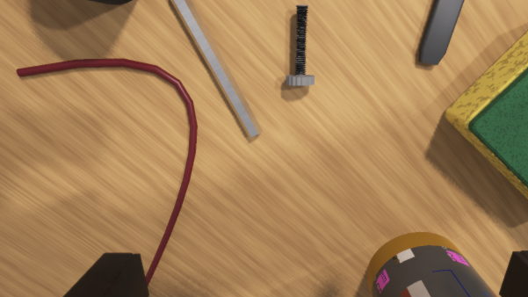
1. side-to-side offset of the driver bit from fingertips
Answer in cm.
4.5 left
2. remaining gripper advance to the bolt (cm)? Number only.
10.2
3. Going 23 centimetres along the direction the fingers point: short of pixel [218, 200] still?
nope
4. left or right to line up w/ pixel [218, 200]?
left
